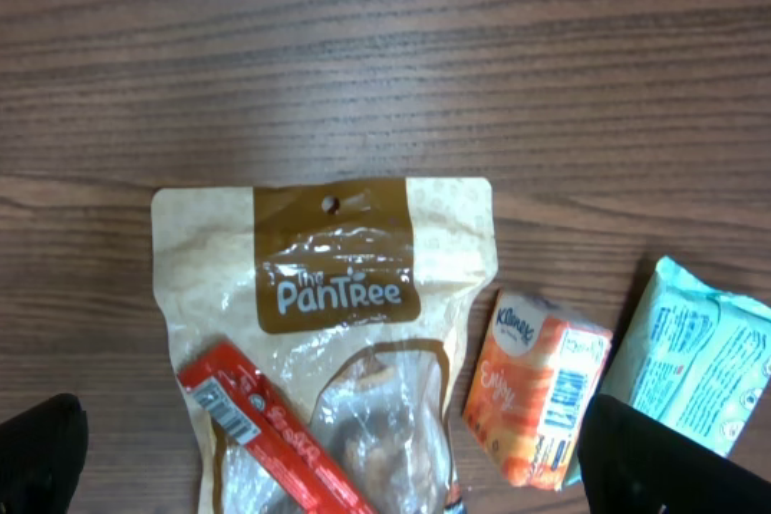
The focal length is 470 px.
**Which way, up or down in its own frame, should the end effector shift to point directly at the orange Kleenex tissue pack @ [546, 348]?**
The gripper should go down.

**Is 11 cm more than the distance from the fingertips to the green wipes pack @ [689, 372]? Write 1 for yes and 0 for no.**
0

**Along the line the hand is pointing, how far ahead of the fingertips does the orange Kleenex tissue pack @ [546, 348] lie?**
It's 8.4 cm.

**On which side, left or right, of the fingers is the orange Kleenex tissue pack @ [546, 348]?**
Right, that's it.

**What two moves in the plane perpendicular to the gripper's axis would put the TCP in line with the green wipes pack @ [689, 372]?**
You'd move 18.2 cm to the right and 8.2 cm down.

